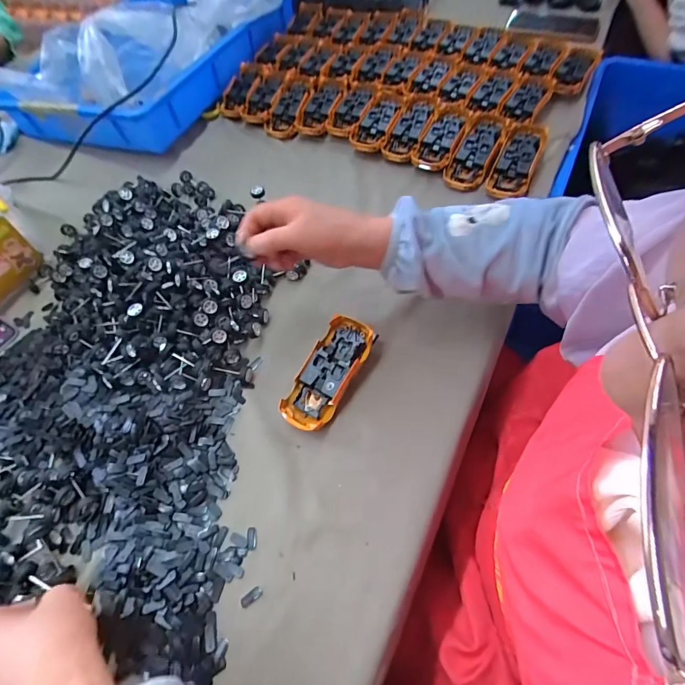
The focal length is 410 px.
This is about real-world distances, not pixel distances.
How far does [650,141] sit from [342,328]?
710mm

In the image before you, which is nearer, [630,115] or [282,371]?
[282,371]

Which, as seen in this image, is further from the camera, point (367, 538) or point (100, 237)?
point (100, 237)

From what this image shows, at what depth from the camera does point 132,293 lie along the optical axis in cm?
52.4

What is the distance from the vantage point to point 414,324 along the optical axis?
0.485 m

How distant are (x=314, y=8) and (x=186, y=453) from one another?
91.4cm

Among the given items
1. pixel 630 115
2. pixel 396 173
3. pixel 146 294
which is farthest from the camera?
pixel 630 115

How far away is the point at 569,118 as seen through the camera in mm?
620

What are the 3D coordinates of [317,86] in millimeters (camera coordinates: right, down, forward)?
(-43, -445, 711)

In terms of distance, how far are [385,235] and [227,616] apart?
0.370 metres

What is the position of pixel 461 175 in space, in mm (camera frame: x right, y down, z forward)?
(171, -239, 587)

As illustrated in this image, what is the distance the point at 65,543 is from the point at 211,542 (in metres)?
0.149

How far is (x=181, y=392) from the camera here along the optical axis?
0.458 meters

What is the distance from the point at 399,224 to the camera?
0.384 meters

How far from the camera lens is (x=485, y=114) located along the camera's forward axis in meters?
0.610

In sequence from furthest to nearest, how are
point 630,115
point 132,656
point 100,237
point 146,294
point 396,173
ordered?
point 630,115
point 396,173
point 100,237
point 146,294
point 132,656

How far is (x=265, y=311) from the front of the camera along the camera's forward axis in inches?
19.81

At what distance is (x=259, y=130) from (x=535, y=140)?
0.446m

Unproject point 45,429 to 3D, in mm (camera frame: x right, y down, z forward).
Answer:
(-325, 96, 449)

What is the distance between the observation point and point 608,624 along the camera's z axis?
0.685 ft

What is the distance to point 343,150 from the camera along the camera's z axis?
2.116 ft

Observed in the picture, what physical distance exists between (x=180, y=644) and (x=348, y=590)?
0.148 metres
